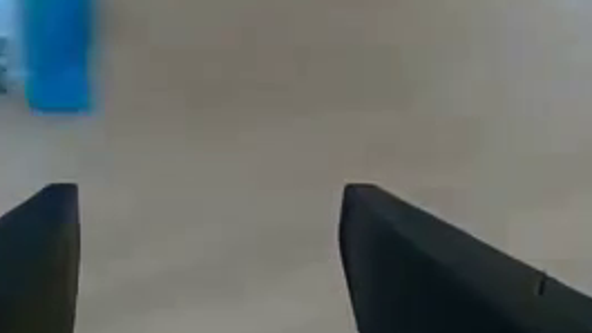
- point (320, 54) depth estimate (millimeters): 157
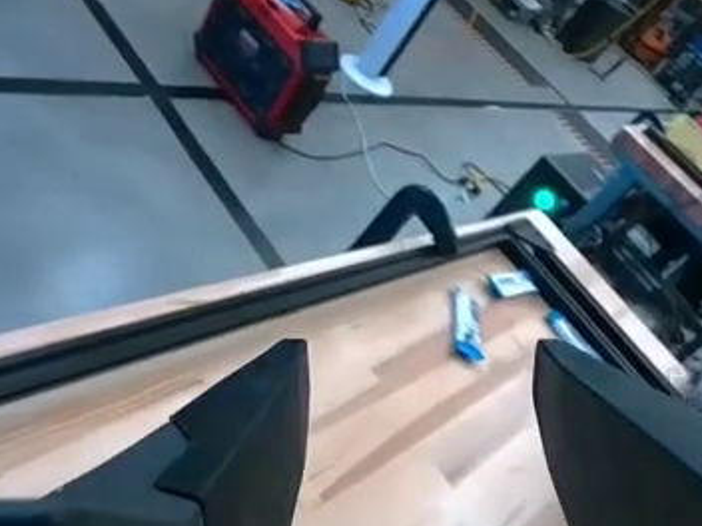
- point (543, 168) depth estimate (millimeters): 2331
